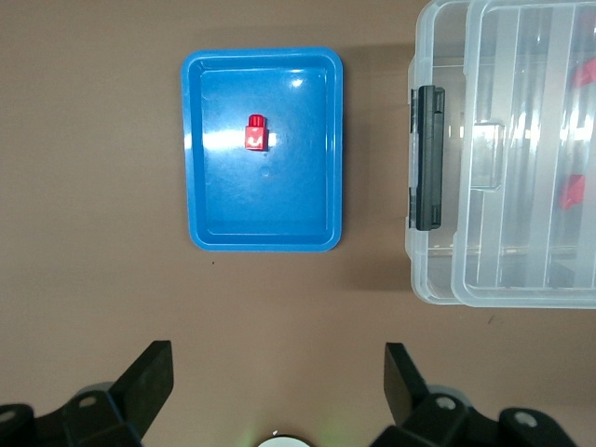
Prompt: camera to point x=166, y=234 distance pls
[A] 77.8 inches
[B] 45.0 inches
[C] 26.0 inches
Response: C

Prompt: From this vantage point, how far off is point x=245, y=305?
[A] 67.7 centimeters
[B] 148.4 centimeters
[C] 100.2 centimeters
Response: A

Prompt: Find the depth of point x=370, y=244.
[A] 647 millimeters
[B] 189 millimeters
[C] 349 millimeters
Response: A

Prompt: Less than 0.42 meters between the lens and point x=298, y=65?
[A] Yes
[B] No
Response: B

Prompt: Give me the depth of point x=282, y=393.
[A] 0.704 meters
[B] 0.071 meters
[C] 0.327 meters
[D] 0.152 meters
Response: A

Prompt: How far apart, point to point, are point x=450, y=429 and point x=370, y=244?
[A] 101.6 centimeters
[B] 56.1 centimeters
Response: B

